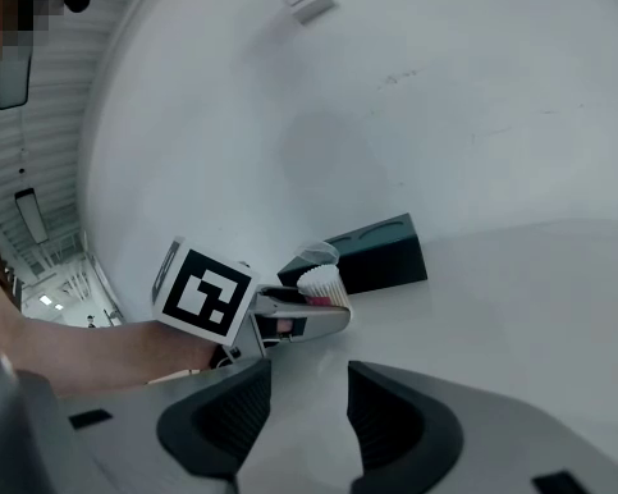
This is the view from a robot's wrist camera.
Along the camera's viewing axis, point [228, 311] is 0.138 m out.
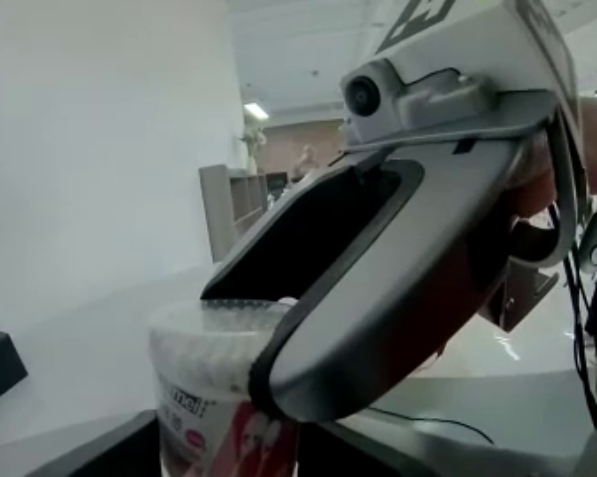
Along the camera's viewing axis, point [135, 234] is 0.686 m out.
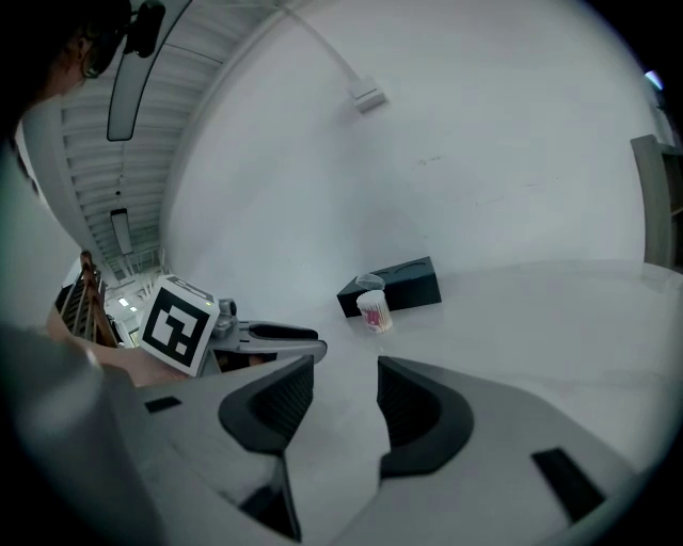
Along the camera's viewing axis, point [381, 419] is 0.142 m out.
